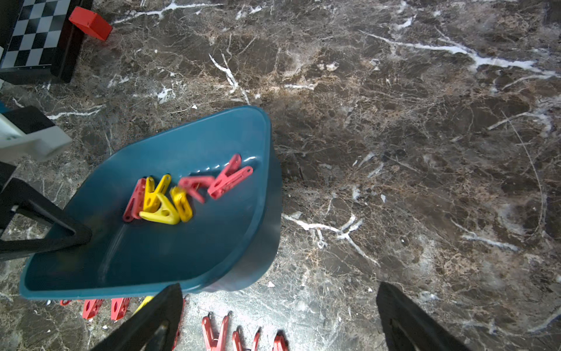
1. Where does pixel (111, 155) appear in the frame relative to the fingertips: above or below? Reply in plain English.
Pixel (111, 155) appears above the fingertips in the frame.
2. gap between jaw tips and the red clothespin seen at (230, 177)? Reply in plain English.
Straight-line range from the fingertips to the red clothespin seen at (230, 177): 15.3 centimetres.
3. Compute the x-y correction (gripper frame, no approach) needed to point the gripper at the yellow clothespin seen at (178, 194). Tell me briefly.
You'd move 12.4 centimetres to the left and 3.5 centimetres down.
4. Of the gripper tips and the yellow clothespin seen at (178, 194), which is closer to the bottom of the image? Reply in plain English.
The gripper tips are nearer the bottom of the image than the yellow clothespin seen at (178, 194).
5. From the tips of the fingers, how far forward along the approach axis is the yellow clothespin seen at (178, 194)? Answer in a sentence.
The along-axis distance from the fingertips to the yellow clothespin seen at (178, 194) works out to 14.6 centimetres.
